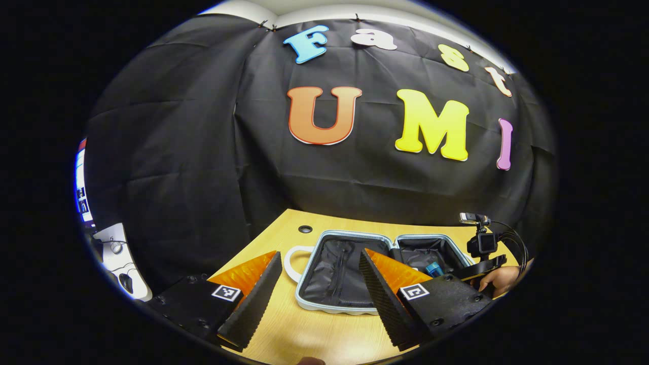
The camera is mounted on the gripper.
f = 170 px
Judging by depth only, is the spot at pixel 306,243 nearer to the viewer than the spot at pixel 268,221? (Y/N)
Y.
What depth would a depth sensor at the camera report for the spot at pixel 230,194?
The spot at pixel 230,194 sits about 66.7 cm away.
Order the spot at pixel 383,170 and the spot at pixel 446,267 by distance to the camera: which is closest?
The spot at pixel 446,267 is closest.
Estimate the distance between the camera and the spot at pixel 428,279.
Its depth is about 7.6 cm.
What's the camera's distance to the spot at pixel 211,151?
I'd say 55.0 cm.
